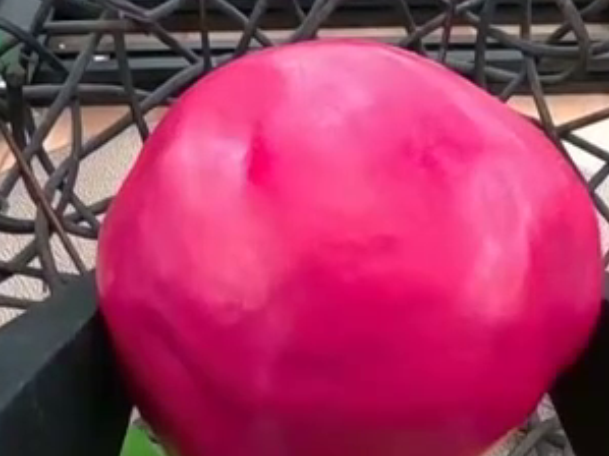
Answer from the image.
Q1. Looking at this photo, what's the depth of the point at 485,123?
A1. The point at 485,123 sits about 0.075 m away.

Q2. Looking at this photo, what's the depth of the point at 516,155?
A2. The point at 516,155 sits about 0.075 m away.

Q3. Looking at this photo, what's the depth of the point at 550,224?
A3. The point at 550,224 sits about 0.075 m away.

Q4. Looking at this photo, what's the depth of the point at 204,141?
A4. The point at 204,141 sits about 0.073 m away.

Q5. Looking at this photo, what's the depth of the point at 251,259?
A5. The point at 251,259 sits about 0.069 m away.

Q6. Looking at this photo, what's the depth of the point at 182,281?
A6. The point at 182,281 sits about 0.071 m away.

